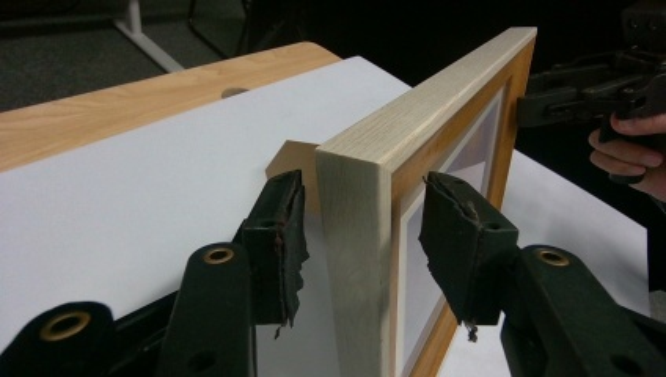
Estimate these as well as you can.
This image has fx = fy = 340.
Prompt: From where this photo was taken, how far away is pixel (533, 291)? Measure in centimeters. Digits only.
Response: 6.2

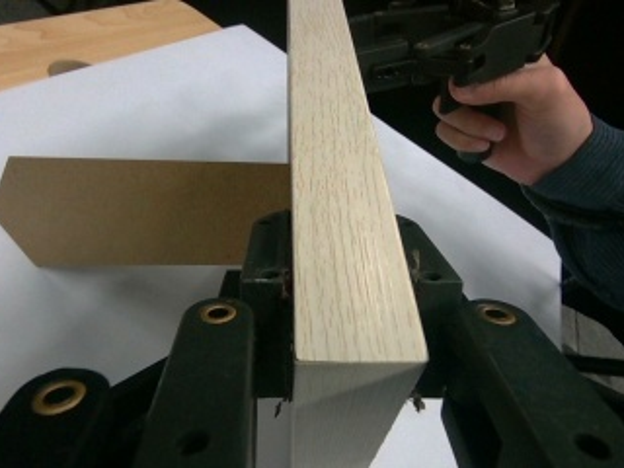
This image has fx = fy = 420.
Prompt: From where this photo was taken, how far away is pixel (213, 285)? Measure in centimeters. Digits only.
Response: 27.8

